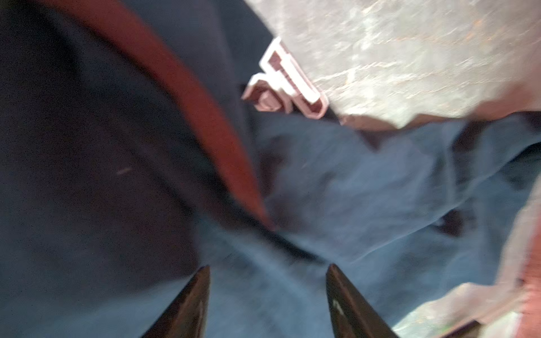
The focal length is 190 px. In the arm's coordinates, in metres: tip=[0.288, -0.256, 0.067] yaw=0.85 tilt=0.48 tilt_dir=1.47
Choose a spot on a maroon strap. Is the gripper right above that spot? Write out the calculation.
Maroon strap: at (104, 15)
Spot straight below the gripper: (241, 223)
Gap right in the picture ≈ -0.063 m
Gap up in the picture ≈ 0.115 m
Picture right, in the arm's axes = (cos(yaw), sin(yaw)) = (cos(0.85), sin(0.85)) = (0.660, 0.751)
Picture up, in the arm's axes = (-sin(yaw), cos(yaw)) = (-0.751, 0.660)
Move = gap right * picture right + gap up * picture up = -0.063 * (0.660, 0.751) + 0.115 * (-0.751, 0.660) = (-0.128, 0.029) m
New position = tip + move = (0.288, -0.256) + (-0.128, 0.029) = (0.160, -0.227) m
Distance to move = sqrt((-0.128)^2 + 0.029^2) = 0.131 m
Lined up (within 0.02 m)? 0.131 >= 0.02, so no
